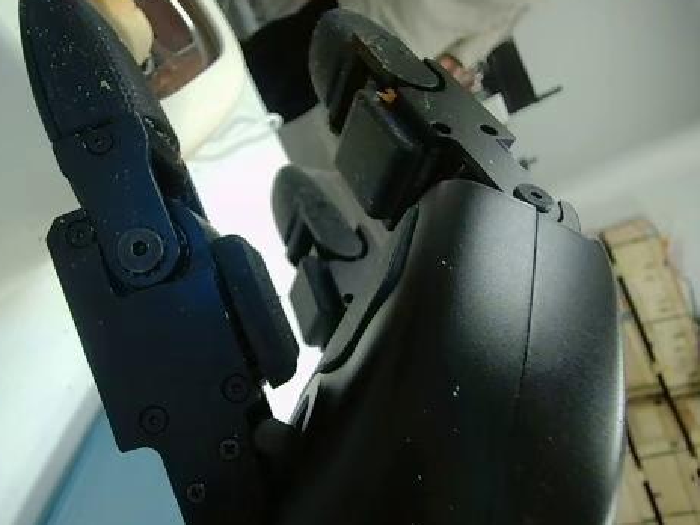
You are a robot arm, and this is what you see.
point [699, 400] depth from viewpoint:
113 in
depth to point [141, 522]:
9 in
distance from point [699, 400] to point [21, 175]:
141 in
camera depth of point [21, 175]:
5 in
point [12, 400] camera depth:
8 in
